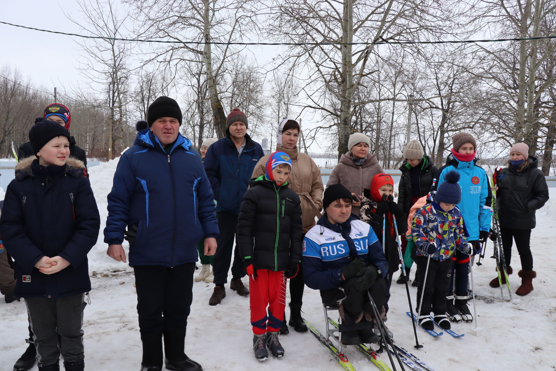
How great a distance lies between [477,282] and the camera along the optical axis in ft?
17.4

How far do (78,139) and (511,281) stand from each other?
63.3 m

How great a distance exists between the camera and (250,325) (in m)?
3.69

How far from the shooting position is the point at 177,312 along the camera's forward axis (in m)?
2.69

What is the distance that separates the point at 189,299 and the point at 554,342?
3.62 meters

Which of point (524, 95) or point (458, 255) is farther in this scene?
point (524, 95)

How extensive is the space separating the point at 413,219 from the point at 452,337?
1250mm

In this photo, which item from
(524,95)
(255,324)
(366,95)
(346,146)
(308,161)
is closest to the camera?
(255,324)

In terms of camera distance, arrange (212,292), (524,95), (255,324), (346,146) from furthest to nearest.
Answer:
(524,95) > (346,146) > (212,292) > (255,324)

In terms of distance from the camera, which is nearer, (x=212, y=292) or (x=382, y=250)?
(x=382, y=250)

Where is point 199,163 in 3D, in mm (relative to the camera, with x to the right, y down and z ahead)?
(-644, -183, 2799)

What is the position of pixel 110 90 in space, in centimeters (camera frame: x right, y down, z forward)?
(-1021, -579, 2086)

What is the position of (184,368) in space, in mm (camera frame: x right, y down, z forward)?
(-744, 1445, 2713)

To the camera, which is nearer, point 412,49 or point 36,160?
point 36,160

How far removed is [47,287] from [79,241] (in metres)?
0.34

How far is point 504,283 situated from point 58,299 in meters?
5.75

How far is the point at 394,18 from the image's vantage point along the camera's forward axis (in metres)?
9.52

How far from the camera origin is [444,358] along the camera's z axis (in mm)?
3080

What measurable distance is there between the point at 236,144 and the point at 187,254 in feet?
6.62

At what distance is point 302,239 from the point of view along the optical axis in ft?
11.2

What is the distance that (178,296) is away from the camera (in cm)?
267

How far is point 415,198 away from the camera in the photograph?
510cm

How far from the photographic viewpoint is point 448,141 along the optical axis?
32094 mm
